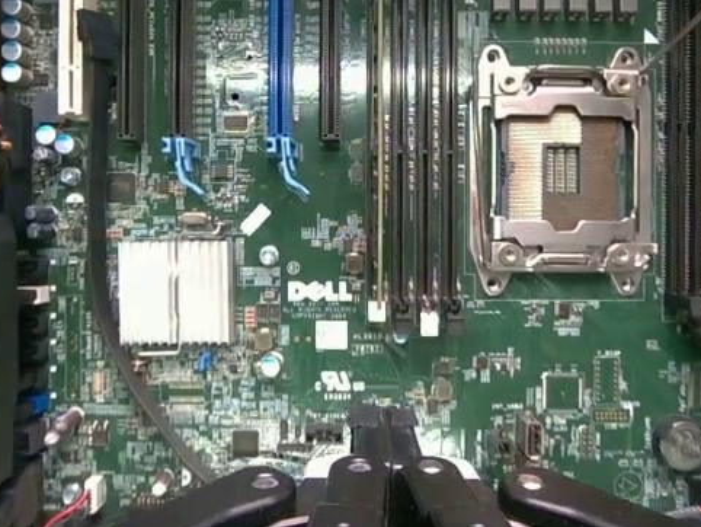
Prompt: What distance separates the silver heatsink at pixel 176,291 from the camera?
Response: 22.9cm

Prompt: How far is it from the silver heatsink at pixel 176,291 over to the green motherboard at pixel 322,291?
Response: 5.9cm

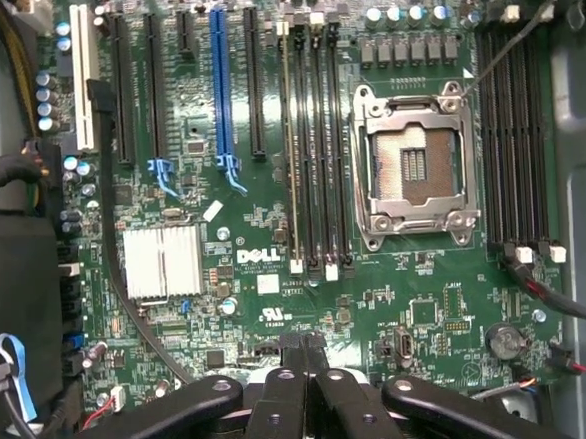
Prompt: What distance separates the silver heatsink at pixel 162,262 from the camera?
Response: 23.4cm

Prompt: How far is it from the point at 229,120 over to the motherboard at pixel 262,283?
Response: 10.2cm

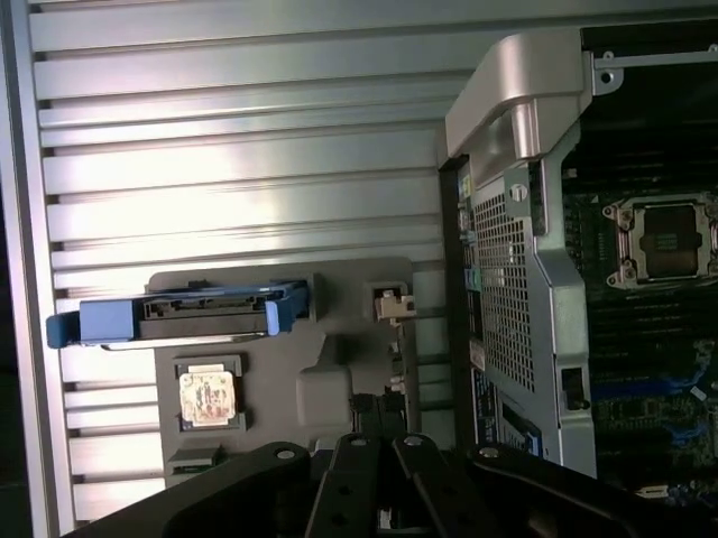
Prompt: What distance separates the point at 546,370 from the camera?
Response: 21.4cm

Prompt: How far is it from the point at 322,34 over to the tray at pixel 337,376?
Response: 29.1cm

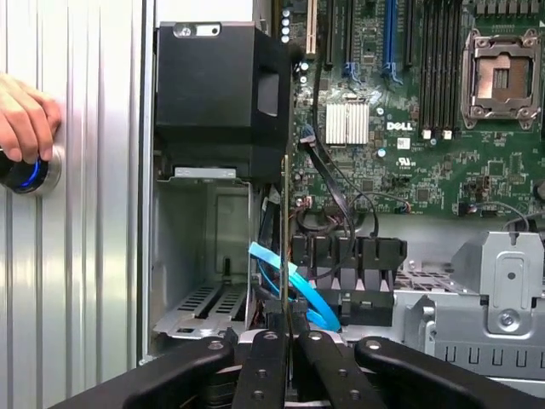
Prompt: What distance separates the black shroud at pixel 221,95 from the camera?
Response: 22.1cm

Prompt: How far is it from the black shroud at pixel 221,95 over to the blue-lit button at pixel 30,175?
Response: 29.2cm

